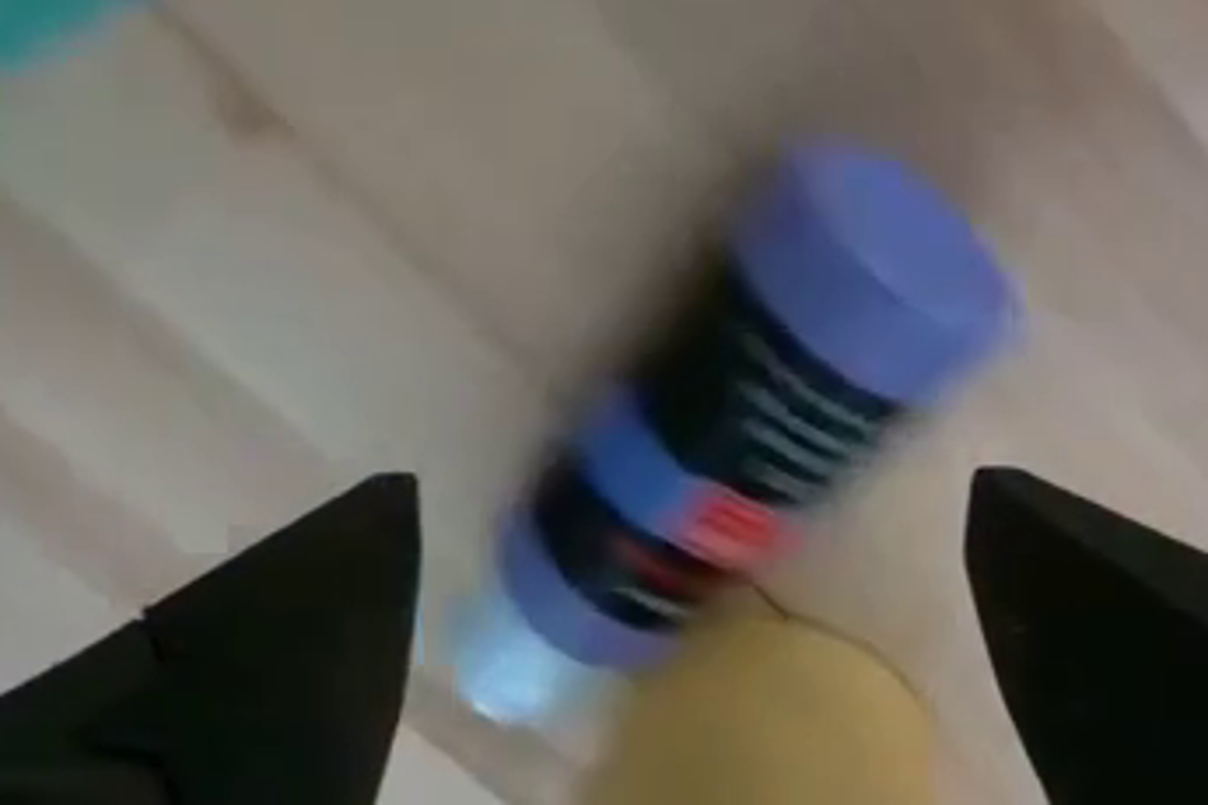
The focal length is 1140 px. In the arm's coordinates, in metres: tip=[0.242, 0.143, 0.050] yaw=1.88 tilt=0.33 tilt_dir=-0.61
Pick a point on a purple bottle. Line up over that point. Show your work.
Purple bottle: pixel (747, 446)
Spot straight below the gripper: (768, 371)
Gap right in the picture ≈ -0.001 m
Gap up in the picture ≈ -0.010 m
Picture right, in the arm's axes = (cos(yaw), sin(yaw)) = (cos(1.88), sin(1.88)) = (-0.304, 0.953)
Picture up, in the arm's axes = (-sin(yaw), cos(yaw)) = (-0.953, -0.304)
Move = gap right × picture right + gap up × picture up = -0.001 × (-0.304, 0.953) + (-0.010) × (-0.953, -0.304) = (0.010, 0.002) m
New position = tip + move = (0.242, 0.143) + (0.010, 0.002) = (0.252, 0.145) m
Distance to move = √(0.010² + 0.002²) = 0.010 m
Already lined up (within 0.02 m)? 0.010 < 0.02, so yes
